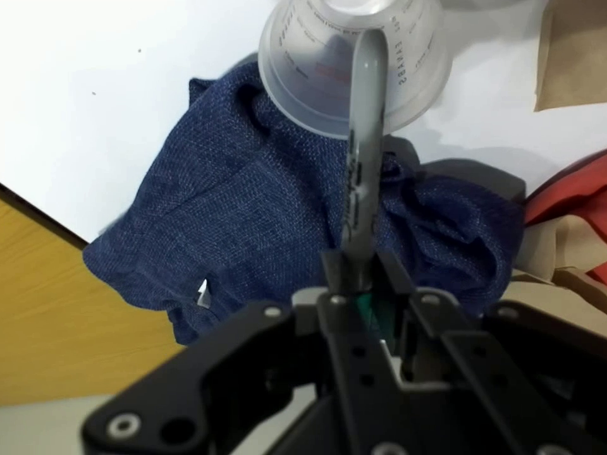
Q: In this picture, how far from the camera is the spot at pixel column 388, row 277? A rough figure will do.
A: 15 cm.
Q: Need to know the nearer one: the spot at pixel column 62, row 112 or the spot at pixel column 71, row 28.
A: The spot at pixel column 71, row 28.
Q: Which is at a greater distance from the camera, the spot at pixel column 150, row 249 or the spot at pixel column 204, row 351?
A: The spot at pixel column 150, row 249.
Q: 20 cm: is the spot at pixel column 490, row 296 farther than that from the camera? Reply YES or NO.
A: YES.
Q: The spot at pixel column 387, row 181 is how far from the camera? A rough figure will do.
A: 39 cm.
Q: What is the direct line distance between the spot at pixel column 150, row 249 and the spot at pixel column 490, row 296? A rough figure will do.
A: 34 cm.
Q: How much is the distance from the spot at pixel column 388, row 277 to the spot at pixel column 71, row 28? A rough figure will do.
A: 34 cm.
